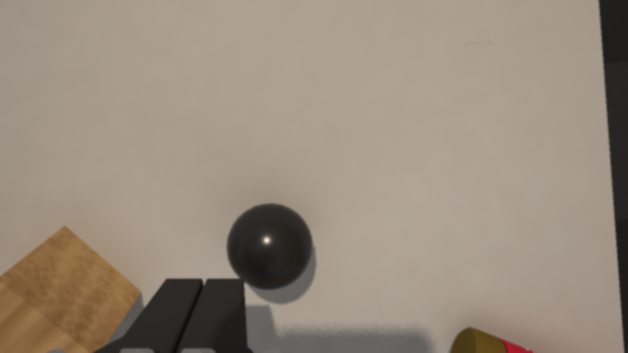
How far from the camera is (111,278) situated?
156 mm

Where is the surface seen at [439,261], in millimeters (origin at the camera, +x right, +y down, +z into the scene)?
(43, 29, 157)

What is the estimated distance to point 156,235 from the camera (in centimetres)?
15.6

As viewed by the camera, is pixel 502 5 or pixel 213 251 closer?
pixel 502 5

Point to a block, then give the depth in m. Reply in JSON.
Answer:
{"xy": [62, 298], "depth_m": 0.135}

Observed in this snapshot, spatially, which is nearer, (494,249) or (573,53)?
(573,53)

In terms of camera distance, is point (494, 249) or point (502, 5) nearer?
point (502, 5)

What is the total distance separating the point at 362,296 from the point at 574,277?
7.3 centimetres

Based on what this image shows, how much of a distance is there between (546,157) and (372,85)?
0.060m

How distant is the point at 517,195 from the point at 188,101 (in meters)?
0.108

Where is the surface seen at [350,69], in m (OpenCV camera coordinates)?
(0.011, -0.032, 0.138)

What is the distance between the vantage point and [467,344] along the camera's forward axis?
157mm

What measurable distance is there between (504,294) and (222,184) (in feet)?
0.341

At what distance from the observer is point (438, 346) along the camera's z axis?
0.552 feet

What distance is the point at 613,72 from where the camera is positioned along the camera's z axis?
13.7 cm

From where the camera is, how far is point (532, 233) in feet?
0.504

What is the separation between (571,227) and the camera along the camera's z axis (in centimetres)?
15.3

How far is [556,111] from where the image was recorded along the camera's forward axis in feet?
0.461

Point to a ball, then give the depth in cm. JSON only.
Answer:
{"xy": [269, 246], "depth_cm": 12.9}
